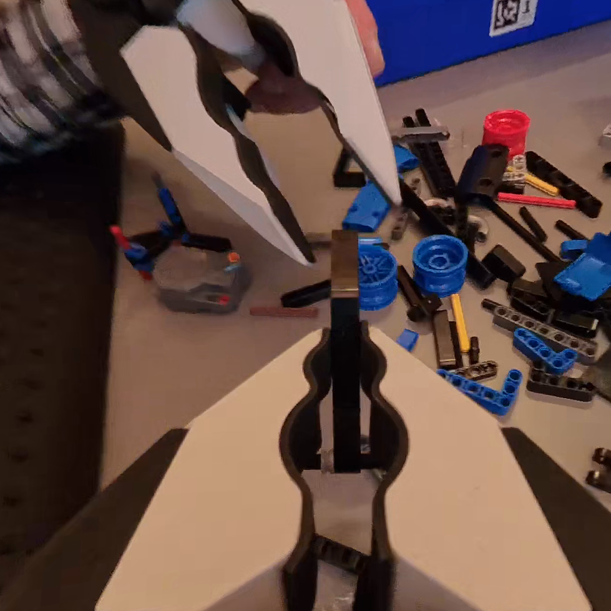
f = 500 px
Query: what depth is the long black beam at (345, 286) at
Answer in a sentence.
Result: It's 13.8 cm away.
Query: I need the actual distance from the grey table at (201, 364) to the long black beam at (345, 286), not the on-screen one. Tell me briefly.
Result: Just about 16.6 cm.
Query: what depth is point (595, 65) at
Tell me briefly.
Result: Depth: 42.5 cm.
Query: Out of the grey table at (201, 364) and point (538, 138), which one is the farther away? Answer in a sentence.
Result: It's point (538, 138).
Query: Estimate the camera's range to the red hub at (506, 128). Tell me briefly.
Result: Around 36.0 cm.
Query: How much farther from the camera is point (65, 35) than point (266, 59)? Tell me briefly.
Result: Close to 10.4 cm.
